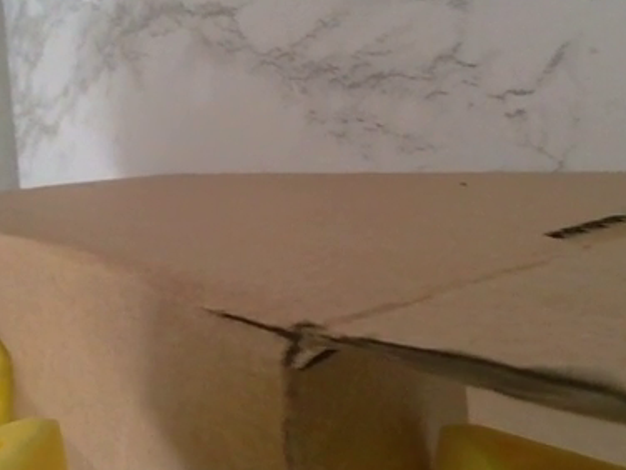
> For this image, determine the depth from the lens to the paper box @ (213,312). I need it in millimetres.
80 mm
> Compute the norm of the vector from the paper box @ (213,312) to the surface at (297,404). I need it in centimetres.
1.5 cm
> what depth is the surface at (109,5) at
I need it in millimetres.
443 mm
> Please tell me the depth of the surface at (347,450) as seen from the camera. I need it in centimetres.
8.0 cm
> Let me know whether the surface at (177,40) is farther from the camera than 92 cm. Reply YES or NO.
NO
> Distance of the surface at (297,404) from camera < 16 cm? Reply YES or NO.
YES
